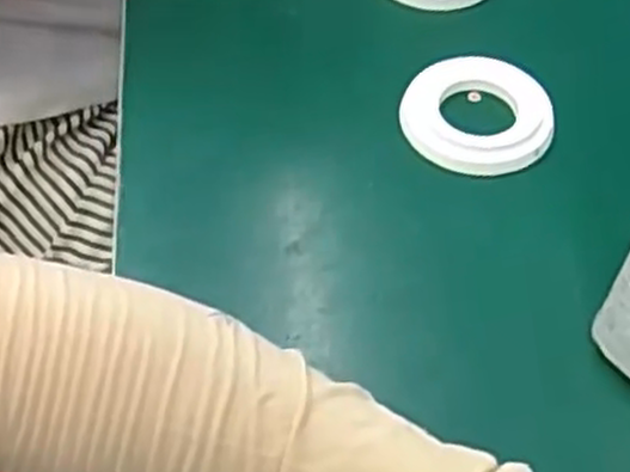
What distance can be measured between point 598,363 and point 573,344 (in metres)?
0.012

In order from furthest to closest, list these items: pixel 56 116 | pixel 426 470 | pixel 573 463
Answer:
1. pixel 56 116
2. pixel 573 463
3. pixel 426 470

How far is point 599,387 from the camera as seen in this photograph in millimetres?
370

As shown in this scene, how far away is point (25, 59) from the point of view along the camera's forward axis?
619 mm

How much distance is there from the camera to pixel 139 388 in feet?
0.977

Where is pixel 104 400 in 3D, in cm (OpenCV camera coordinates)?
(-6.6, 5.2, 29.7)

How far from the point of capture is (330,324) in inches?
15.16

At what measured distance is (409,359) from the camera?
37.7 centimetres

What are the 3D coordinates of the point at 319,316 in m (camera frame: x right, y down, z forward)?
(0.002, 0.033, 0.387)

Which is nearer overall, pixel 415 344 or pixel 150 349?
pixel 150 349

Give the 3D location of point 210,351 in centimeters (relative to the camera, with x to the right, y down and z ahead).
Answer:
(-3.4, 3.8, 30.5)

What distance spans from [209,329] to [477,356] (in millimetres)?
121

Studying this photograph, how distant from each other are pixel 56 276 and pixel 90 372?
0.039 m

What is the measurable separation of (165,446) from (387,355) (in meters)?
0.113

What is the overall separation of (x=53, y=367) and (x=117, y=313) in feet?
0.086

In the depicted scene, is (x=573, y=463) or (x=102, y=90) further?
(x=102, y=90)

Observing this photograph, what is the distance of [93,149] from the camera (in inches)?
26.43

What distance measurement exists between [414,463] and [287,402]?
44 millimetres

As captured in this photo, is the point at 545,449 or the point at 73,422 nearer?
the point at 73,422

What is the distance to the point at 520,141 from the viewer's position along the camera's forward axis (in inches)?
17.19

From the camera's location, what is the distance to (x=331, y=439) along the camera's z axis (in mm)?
293

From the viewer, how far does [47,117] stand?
64.8 centimetres

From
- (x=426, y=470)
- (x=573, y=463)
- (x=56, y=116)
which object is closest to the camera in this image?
(x=426, y=470)
